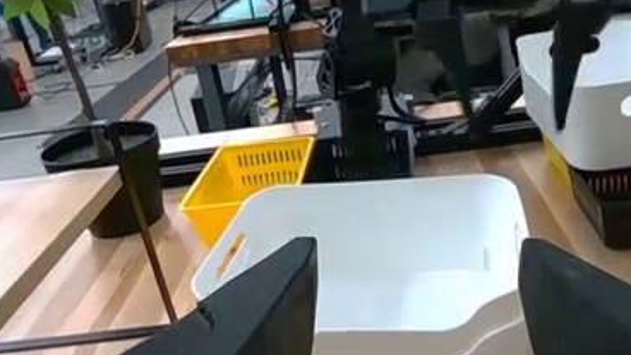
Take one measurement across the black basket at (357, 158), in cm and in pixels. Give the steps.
Physical size ≈ 12.2 cm
Edges: (311, 161), (410, 153)
Size in pixels = sqrt((410 - 311)^2 + (161 - 153)^2) = 99 px
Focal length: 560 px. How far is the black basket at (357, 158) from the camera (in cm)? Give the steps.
Depth = focal length * physical size / size in pixels = 560 * 12.2 / 99 = 69.0 cm
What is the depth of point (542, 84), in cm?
54.2
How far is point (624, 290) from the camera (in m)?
0.08
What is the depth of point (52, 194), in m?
0.36
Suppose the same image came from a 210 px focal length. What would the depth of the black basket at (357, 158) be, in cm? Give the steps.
Depth = focal length * physical size / size in pixels = 210 * 12.2 / 99 = 25.9 cm
